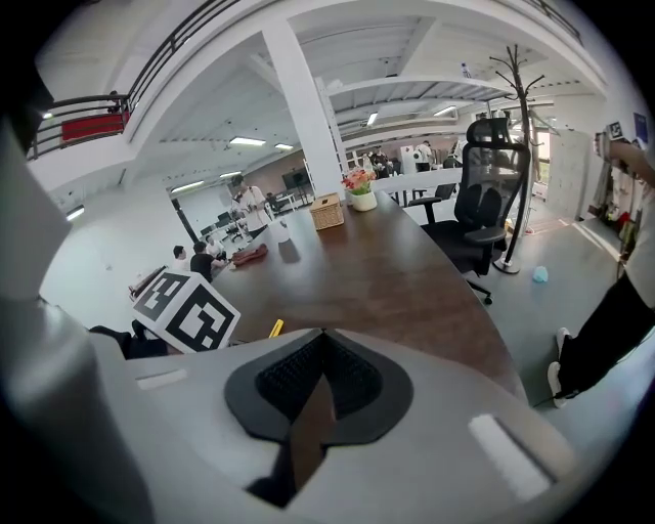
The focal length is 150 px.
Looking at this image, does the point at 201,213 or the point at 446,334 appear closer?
the point at 446,334

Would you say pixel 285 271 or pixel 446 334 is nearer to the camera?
pixel 446 334

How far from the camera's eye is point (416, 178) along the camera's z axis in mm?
1226

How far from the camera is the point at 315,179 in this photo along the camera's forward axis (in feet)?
3.504

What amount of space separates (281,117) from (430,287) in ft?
13.321

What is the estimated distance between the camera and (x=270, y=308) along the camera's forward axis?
0.336m

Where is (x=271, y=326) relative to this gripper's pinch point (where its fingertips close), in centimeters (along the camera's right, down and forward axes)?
(-10.8, 9.0, 18.4)

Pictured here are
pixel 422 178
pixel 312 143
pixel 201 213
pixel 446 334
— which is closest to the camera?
pixel 446 334

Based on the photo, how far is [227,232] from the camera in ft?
16.945

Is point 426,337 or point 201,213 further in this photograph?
point 201,213

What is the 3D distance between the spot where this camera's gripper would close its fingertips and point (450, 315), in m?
0.222

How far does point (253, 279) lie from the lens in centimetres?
46.5

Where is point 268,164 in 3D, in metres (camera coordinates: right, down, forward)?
(-2.060, -3.252, 4.720)

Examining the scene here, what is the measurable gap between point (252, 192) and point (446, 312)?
229.8 centimetres

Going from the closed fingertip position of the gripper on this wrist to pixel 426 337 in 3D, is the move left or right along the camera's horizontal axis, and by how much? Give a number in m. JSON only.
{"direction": "right", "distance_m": 0.149}

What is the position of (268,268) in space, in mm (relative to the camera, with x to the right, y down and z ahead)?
(-197, 38, 495)

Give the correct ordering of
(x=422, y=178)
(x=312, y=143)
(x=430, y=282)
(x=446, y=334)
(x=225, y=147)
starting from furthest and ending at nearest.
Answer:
(x=225, y=147) > (x=422, y=178) > (x=312, y=143) > (x=430, y=282) > (x=446, y=334)

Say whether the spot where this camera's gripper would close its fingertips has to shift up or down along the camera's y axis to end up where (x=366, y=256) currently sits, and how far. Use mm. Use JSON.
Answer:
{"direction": "up", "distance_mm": 56}

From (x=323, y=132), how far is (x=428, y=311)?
1.159m

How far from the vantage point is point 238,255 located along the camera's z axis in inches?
24.08

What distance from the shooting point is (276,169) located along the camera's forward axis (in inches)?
188.73

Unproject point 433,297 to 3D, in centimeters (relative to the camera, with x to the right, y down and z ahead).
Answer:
(18.5, 7.0, 23.4)

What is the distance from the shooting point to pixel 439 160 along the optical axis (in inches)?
139.03

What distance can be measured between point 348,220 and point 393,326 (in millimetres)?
505

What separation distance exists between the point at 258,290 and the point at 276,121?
4023mm

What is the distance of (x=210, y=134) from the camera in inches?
80.02

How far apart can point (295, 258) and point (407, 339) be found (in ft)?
1.308
